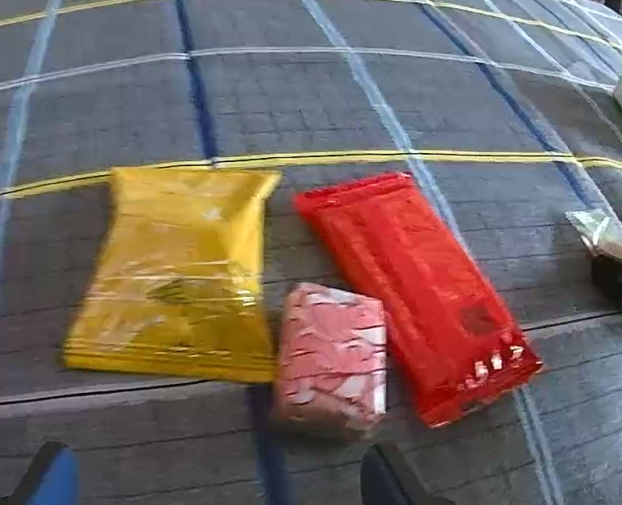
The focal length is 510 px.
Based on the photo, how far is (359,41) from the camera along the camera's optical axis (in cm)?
34.1

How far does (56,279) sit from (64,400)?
0.054 metres

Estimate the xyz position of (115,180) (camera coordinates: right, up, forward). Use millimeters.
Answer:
(-81, 32, 202)

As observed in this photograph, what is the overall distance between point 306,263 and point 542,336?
10.8cm

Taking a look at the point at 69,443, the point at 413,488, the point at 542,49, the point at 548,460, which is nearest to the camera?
the point at 413,488

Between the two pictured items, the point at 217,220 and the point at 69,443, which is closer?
the point at 69,443

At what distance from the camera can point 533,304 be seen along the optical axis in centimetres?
21.3

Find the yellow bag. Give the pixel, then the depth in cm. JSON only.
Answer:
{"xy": [179, 275], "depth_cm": 17.2}

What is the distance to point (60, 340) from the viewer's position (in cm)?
16.6

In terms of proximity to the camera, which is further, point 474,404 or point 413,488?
point 474,404

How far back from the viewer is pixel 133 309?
0.547 ft

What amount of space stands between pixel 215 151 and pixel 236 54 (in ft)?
0.334

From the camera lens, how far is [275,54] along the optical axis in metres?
0.312

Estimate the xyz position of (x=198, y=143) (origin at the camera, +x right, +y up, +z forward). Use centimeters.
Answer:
(-5.4, 5.5, 24.4)

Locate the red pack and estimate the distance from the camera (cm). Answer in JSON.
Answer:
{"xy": [415, 287], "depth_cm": 19.0}

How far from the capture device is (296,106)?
0.275 metres

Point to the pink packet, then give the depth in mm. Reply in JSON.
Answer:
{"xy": [331, 360], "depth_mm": 152}

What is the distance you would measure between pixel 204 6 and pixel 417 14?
17.8 centimetres

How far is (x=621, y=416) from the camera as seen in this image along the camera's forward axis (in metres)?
0.184

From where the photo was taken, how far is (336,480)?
152mm
